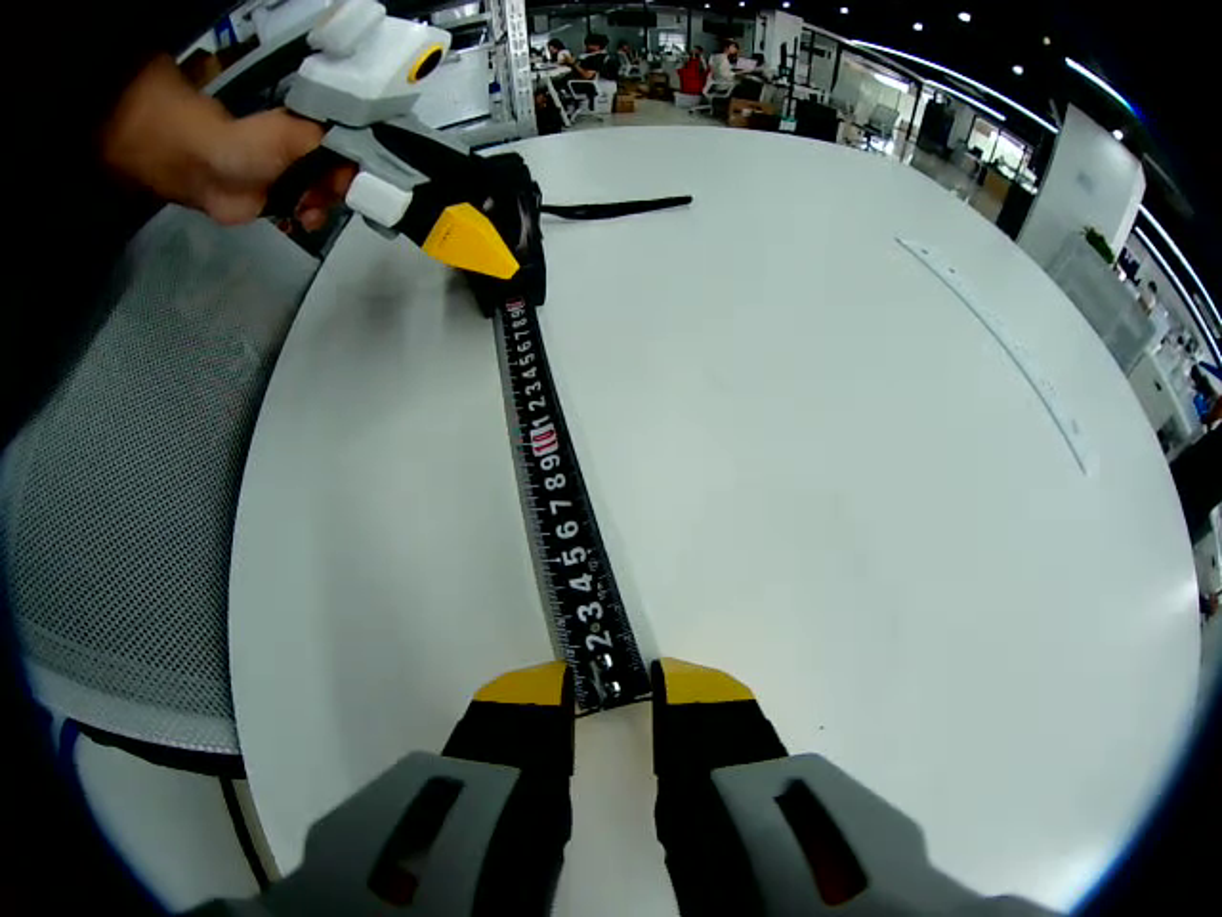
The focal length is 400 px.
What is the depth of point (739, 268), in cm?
23.7
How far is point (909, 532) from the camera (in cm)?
14.4
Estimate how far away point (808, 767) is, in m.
0.053
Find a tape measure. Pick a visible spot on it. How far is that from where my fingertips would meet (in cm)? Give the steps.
Where the fingertips would meet: pixel (629, 657), depth ≈ 12.5 cm
Tape measure: pixel (587, 619), depth ≈ 11.8 cm
Ahead = object depth - fingertip depth = 11.8 - 12.5 = -0.7 cm
Right of the fingertips ≈ -1.3 cm
Down from the fingertips ≈ -1.7 cm
Straight-line distance = √(ahead² + right² + down²) = √((-0.7)² + (-1.3)² + (-1.7)²) = 2.3 cm
